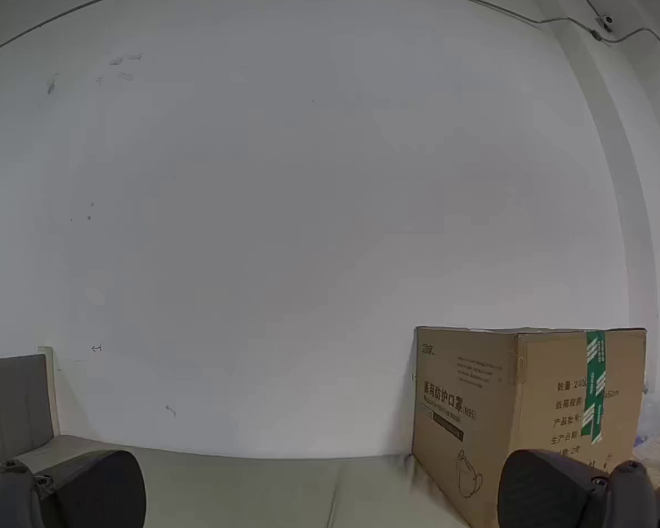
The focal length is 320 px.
From the look of it, pixel (159,503) is 60.0 centimeters from the camera.
Along the camera's viewing axis, pixel (274,353) is 109.4 centimeters out.
The z-distance from the camera to pixel (141,349) is 104.0 centimeters.
From the camera's viewpoint, the closer of pixel (543,270) and pixel (122,402) is pixel (122,402).
From the viewpoint of this photo, pixel (265,139) is 123.5 centimeters away.
